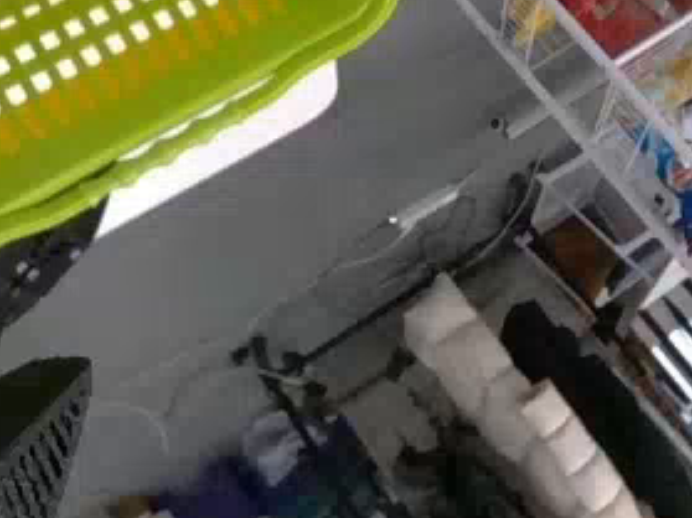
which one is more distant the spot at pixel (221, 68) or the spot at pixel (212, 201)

spot at pixel (212, 201)

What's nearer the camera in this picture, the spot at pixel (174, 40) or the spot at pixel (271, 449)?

spot at pixel (174, 40)

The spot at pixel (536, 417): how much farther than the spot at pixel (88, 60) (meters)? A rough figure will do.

2.7

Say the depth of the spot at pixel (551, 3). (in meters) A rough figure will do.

1.5

